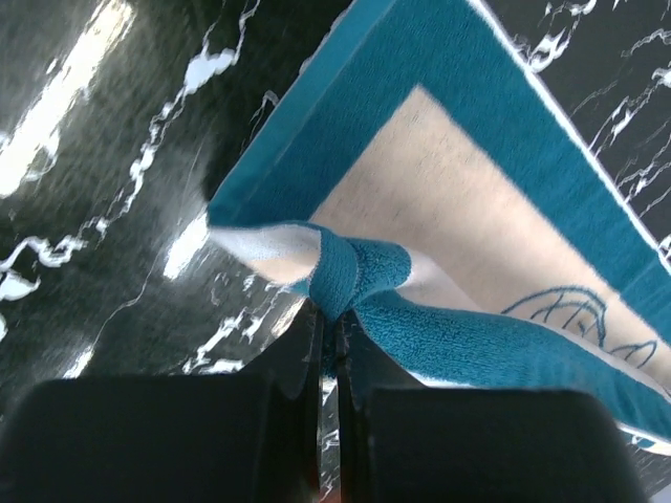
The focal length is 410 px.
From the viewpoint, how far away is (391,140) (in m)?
0.24

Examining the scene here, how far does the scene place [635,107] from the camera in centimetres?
27.8

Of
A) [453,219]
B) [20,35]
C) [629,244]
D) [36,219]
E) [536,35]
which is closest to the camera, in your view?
[20,35]

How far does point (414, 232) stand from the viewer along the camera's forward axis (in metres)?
0.28

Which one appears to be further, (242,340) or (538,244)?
(538,244)

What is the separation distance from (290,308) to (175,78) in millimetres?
156

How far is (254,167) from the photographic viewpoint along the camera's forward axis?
0.733 ft

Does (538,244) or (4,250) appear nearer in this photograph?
(4,250)

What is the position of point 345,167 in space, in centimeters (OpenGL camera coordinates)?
(0.5, 5.2, -23.9)

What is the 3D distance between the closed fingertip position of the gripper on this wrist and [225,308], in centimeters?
13.6

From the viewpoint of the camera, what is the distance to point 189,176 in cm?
21.6

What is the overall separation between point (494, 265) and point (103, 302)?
0.890 feet

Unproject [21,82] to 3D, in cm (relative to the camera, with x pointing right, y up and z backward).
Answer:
(-13.6, 7.5, -17.5)

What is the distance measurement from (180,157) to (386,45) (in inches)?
4.77

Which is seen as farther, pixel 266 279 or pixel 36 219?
pixel 266 279

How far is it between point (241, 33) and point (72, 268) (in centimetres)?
15.4

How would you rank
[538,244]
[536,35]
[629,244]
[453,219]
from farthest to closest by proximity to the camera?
[629,244] > [538,244] > [453,219] > [536,35]

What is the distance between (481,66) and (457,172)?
6.3 cm

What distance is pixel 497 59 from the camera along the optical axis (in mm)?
232

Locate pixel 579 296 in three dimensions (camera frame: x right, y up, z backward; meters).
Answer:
(0.219, -0.037, -0.367)

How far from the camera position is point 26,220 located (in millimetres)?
204

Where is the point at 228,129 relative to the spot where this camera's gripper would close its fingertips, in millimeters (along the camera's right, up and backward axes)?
(-54, 84, -60)

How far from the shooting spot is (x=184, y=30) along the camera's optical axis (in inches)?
7.18

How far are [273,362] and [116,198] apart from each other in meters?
0.17

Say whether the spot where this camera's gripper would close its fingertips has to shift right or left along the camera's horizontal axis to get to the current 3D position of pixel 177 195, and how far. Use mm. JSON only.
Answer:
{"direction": "left", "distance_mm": 84}

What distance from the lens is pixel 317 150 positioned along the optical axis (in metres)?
0.23

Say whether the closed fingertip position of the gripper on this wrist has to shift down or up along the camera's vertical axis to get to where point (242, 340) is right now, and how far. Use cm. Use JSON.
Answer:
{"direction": "down", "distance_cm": 3.9}
